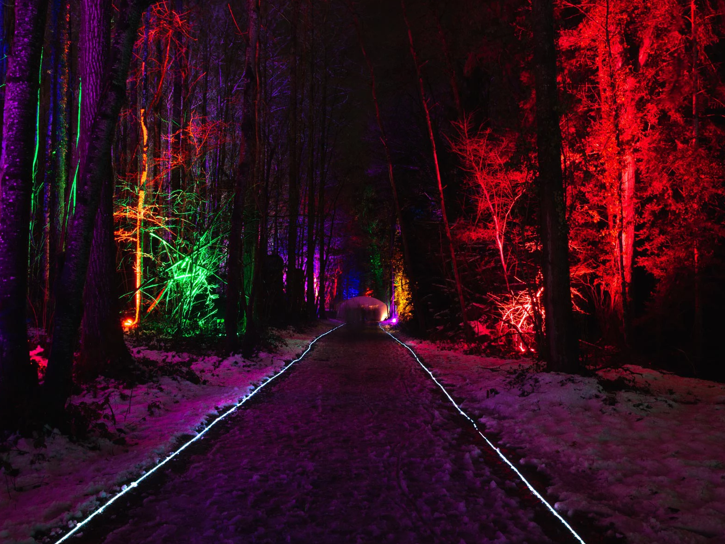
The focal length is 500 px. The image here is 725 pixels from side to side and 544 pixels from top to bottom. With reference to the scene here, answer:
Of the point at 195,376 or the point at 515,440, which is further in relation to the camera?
the point at 195,376

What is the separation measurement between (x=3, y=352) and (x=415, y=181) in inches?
896

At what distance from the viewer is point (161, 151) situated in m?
16.7

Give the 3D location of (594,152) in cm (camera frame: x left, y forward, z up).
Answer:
(-585, 1254, 301)

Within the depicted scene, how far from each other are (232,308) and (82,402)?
6.89m

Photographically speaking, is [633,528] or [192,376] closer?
[633,528]

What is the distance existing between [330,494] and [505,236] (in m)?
12.3

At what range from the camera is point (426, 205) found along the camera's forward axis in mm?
26855

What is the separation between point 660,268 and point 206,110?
19925mm

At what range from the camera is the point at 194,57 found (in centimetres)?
2023

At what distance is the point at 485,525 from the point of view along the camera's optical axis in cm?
365

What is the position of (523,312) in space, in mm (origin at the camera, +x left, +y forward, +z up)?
(-4677, 14445, -1180)

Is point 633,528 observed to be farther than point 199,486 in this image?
No

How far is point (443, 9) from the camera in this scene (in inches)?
710

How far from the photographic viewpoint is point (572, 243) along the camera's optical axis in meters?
13.6

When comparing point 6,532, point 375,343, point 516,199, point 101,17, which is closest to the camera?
point 6,532

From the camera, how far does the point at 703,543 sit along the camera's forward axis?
3.30 m

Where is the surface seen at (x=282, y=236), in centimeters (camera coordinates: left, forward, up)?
(537, 3320, 240)

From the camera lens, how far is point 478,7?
50.5ft

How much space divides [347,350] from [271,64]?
14.7m

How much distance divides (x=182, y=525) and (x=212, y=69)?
23.2 meters

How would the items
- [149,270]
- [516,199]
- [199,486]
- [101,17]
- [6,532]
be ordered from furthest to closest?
[149,270] > [516,199] > [101,17] > [199,486] > [6,532]

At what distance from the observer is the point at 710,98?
14282 millimetres
